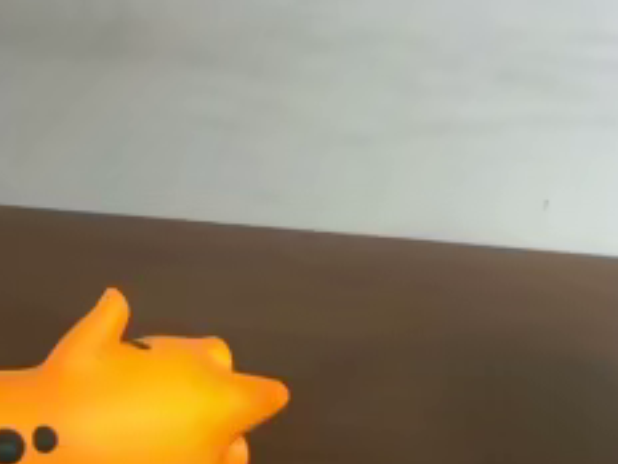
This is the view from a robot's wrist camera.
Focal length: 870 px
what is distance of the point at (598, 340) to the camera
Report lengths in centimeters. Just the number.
52.3
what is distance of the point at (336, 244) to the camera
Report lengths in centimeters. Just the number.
61.7
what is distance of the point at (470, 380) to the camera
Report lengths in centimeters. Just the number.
47.1
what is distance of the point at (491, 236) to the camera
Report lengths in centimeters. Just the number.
63.6
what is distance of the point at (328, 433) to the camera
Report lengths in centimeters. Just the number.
41.1
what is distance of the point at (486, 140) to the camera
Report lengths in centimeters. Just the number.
60.7
